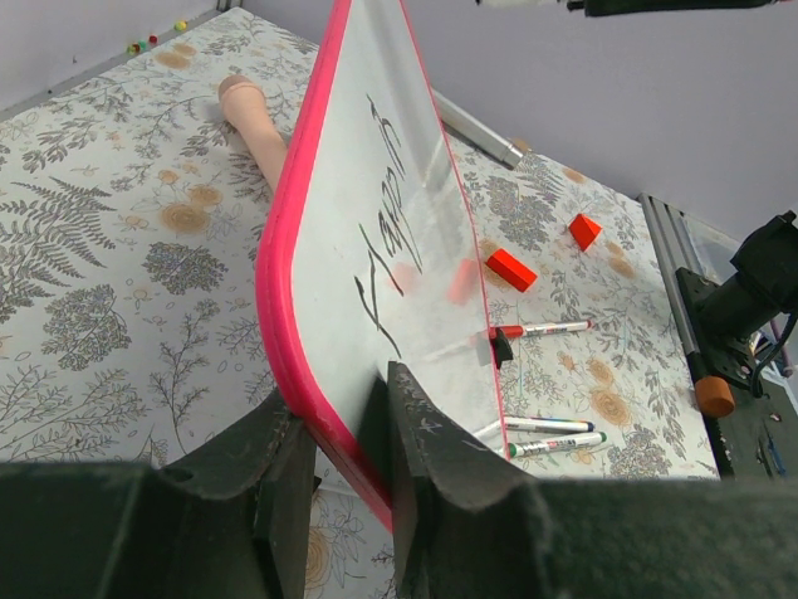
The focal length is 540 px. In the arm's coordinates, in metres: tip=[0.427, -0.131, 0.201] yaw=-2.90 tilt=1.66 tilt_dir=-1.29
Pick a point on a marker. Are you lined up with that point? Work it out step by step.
Marker: at (578, 441)
Going straight down, the gripper lands at: (349, 375)
Error right in the picture ≈ 0.253 m
Error up in the picture ≈ 0.141 m (as if seen from straight overhead; perspective puts the point's pixel below the landing spot)
Picture right, in the arm's axes = (cos(yaw), sin(yaw)) = (cos(-2.90), sin(-2.90)) = (-0.971, -0.239)
Picture up, in the arm's axes = (-sin(yaw), cos(yaw)) = (0.239, -0.971)
Move = error right · picture right + error up · picture up = 0.253 · (-0.971, -0.239) + 0.141 · (0.239, -0.971) = (-0.212, -0.197) m
Target = tip + move = (0.427, -0.131) + (-0.212, -0.197) = (0.215, -0.328) m
Length of the move = √((-0.212)² + (-0.197)²) = 0.289 m
Lined up (within 0.02 m)? 0.289 ≥ 0.02, so no
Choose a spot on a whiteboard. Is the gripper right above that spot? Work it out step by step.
Whiteboard: at (367, 273)
Going straight down, the gripper lands at: (349, 375)
Error right in the picture ≈ 0.001 m
Error up in the picture ≈ 0.026 m
Picture right, in the arm's axes = (cos(yaw), sin(yaw)) = (cos(-2.90), sin(-2.90)) = (-0.971, -0.239)
Picture up, in the arm's axes = (-sin(yaw), cos(yaw)) = (0.239, -0.971)
Move = error right · picture right + error up · picture up = 0.001 · (-0.971, -0.239) + 0.026 · (0.239, -0.971) = (0.005, -0.025) m
Target = tip + move = (0.427, -0.131) + (0.005, -0.025) = (0.432, -0.156) m
Length of the move = √(0.005² + (-0.025)²) = 0.025 m
Lined up (within 0.02 m)? 0.025 ≥ 0.02, so no
